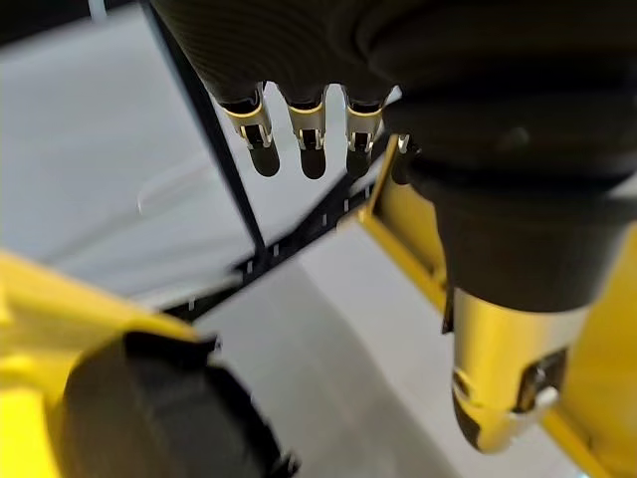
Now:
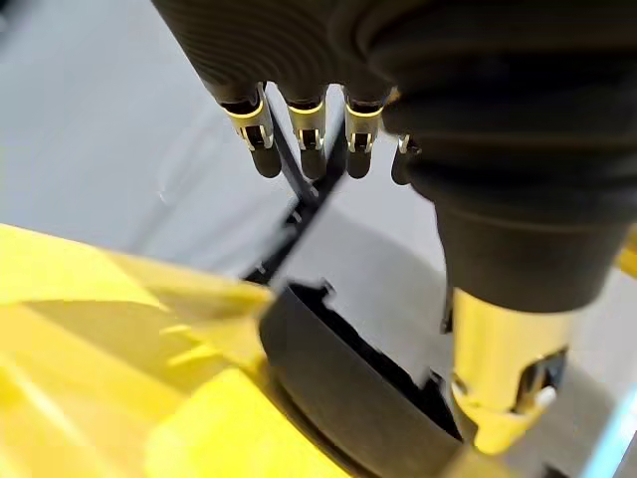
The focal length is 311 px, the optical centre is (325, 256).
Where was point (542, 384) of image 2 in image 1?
on the gripper
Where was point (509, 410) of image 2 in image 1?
on the gripper
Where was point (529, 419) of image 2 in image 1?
on the gripper
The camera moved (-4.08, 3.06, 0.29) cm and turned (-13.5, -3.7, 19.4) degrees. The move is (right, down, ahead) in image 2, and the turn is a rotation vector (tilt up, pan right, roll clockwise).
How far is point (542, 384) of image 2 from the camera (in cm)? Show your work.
In image 1: it moves with the camera, so can't triangulate
Estimated depth ≈ 6.7 cm
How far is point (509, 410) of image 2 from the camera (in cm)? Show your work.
In image 1: it moves with the camera, so can't triangulate
Estimated depth ≈ 7.0 cm
